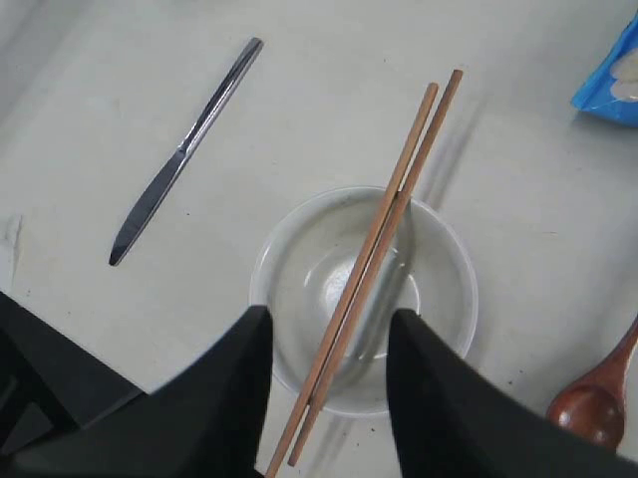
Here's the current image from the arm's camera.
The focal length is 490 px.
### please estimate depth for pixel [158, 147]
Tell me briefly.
Roughly 394 mm from the viewpoint.

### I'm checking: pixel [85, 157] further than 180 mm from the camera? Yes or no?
Yes.

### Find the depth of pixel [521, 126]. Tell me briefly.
That's 341 mm.

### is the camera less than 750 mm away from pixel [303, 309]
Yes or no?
Yes.

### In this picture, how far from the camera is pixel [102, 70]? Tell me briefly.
It's about 430 mm away.

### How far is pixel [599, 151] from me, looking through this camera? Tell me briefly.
Approximately 325 mm.

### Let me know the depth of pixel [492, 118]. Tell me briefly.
I'd say 347 mm.

